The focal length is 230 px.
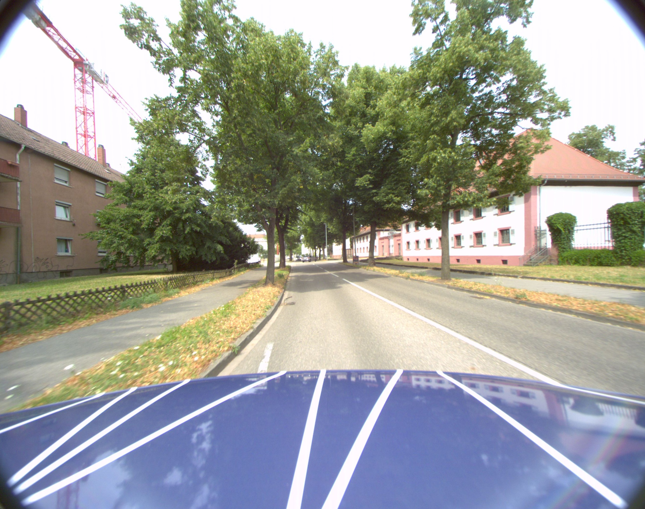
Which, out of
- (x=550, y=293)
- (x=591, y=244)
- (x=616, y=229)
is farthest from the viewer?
(x=591, y=244)

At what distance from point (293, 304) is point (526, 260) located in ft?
70.9

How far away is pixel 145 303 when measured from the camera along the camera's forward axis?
718 cm

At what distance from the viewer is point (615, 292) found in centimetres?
762

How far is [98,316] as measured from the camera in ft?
19.2

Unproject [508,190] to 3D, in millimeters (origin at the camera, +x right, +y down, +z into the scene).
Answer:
(9447, -3417, 11573)

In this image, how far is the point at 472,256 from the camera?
25382 millimetres

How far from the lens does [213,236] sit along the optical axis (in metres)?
20.6

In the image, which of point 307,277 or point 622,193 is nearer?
point 307,277

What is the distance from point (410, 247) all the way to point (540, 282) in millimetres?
30299

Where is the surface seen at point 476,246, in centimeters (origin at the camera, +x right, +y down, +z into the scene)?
(1678, -112, 2492)

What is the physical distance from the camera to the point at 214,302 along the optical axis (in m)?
8.12

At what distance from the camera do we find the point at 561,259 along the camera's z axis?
55.0 feet

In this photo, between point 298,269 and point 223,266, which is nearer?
point 223,266

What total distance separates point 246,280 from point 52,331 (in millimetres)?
10686

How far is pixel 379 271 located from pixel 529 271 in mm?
10233

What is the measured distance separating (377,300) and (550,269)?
15.7m

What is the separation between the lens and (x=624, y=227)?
1342 centimetres

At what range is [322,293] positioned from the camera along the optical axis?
10.1 metres

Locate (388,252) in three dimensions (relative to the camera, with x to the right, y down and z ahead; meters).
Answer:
(14.11, -0.99, 49.69)

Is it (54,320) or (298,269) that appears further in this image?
(298,269)

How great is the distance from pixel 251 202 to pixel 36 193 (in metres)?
19.0

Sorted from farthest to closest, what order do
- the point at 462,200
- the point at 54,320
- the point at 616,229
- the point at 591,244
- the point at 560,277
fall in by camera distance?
1. the point at 591,244
2. the point at 616,229
3. the point at 560,277
4. the point at 462,200
5. the point at 54,320
